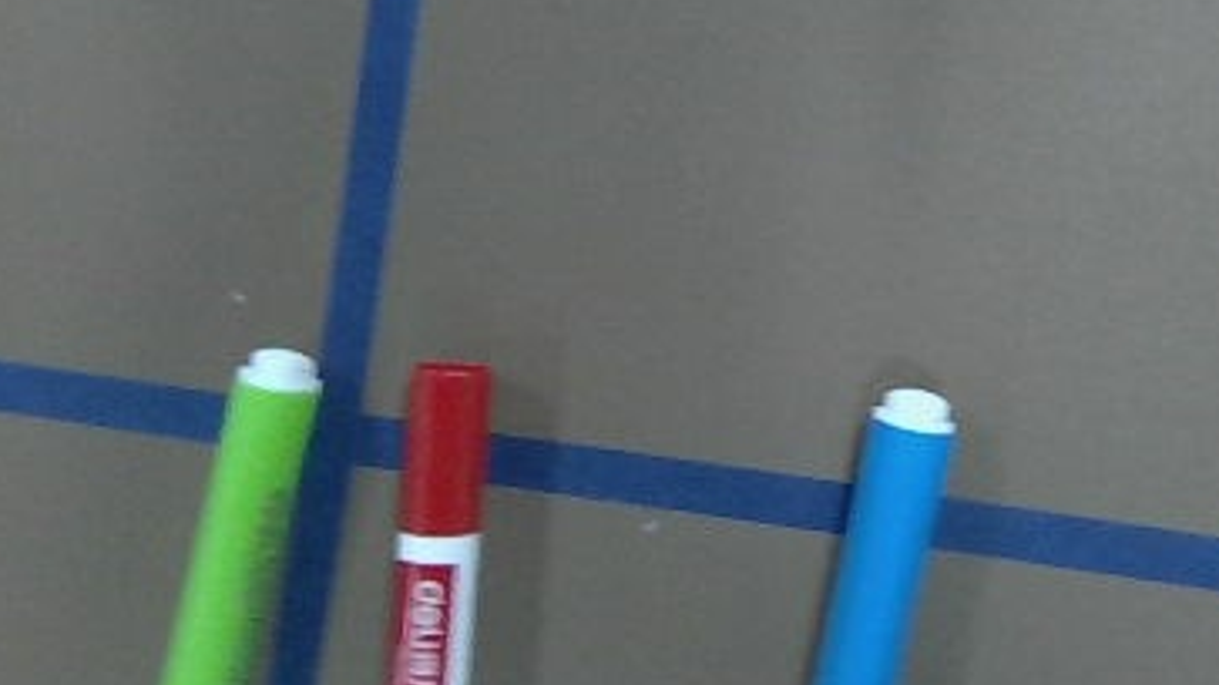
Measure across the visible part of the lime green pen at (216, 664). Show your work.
Physical size: about 1.6 cm
Endpoints: (169, 653), (254, 673)
Size in pixels = sqrt((254 - 169)^2 + (673 - 653)^2) = 87 px
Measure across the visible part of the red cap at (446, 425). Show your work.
Physical size: about 3.1 cm
Endpoints: (438, 531), (452, 363)
Size in pixels = sqrt((452 - 438)^2 + (531 - 363)^2) = 169 px
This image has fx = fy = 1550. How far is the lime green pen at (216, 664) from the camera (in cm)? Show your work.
Depth = focal length * physical size / size in pixels = 1550 * 1.6 / 87 = 28.5 cm
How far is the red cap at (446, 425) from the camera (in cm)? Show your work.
Depth = focal length * physical size / size in pixels = 1550 * 3.1 / 169 = 28.4 cm
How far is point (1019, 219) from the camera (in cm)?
29.7
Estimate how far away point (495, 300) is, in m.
0.303
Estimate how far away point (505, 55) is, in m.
0.304
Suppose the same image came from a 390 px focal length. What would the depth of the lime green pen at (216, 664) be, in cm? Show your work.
Depth = focal length * physical size / size in pixels = 390 * 1.6 / 87 = 7.2 cm
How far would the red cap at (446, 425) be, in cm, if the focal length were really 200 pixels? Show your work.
Depth = focal length * physical size / size in pixels = 200 * 3.1 / 169 = 3.7 cm
